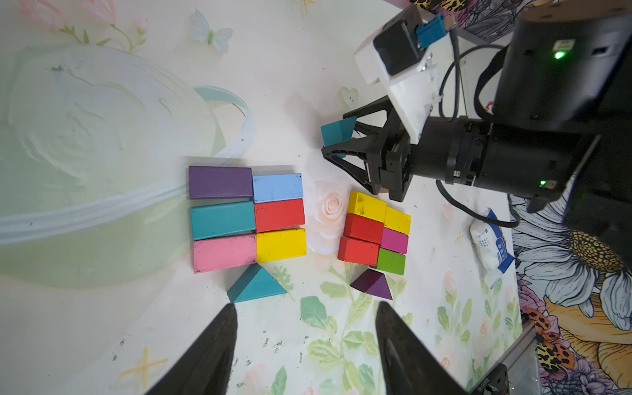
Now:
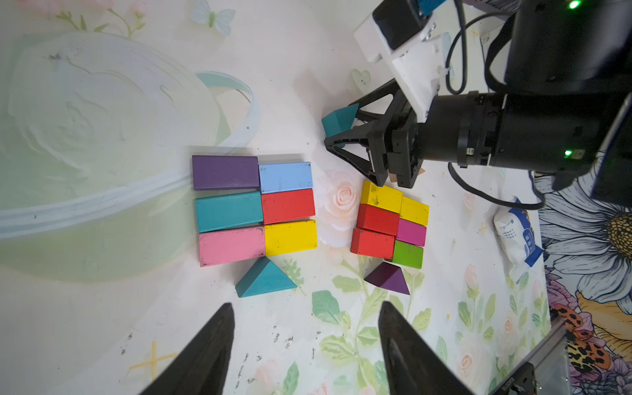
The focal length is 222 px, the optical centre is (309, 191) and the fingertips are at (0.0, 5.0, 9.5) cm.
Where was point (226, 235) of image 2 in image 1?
[220, 242]
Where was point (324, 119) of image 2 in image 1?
[323, 128]
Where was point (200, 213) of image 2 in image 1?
[195, 222]
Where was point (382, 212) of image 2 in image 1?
[368, 221]
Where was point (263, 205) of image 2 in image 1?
[256, 214]
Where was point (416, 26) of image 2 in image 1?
[414, 57]
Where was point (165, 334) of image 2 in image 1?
[156, 339]
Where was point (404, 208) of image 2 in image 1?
[388, 218]
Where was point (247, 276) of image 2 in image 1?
[239, 282]
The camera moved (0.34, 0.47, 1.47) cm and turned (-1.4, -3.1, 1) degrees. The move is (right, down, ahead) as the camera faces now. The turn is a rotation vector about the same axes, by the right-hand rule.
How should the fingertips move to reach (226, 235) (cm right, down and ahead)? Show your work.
In image 1: (220, 242)
Lens distortion: small
With the camera's turn undone = (220, 242) rotated by (1.4, 3.1, -1) degrees = (235, 237)
Disparity in x = 235 - 226 = 9 px, too small to triangulate
Depth by eye ~ 20.9 cm
Right of the camera ~ -7.8 cm
Down from the camera ~ 3.9 cm
Offset = (right, down, depth) - fingertips = (-7.8, 3.9, 20.9) - (0.0, 5.0, 9.5) = (-7.8, -1.1, 11.4) cm
Between the fingers? no
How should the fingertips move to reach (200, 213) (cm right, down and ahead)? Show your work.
In image 1: (195, 222)
Lens distortion: small
With the camera's turn undone = (195, 222) rotated by (1.4, 3.1, -1) degrees = (211, 218)
Disparity in x = 211 - 200 = 11 px
Pixels from centre = 211 - 309 = -98 px
Depth = (focal length * move right - pixels from centre * move ahead) / disparity = (222 * 0.34 - (-98) * 1.47) / 11 = (75.48 - (-144.06)) / 11 = 219.54 / 11 = 20.0 cm
Right of the camera = (x - centre x) * depth / focal length = (200 - 309) * 20.0 / 222 = -9.8 cm
Down from the camera = (y - centre y) * depth / focal length = (213 - 191) * 20.0 / 222 = 2.0 cm
Offset = (right, down, depth) - fingertips = (-9.8, 2.0, 20.0) - (0.0, 5.0, 9.5) = (-9.8, -3.0, 10.5) cm
Between the fingers? no
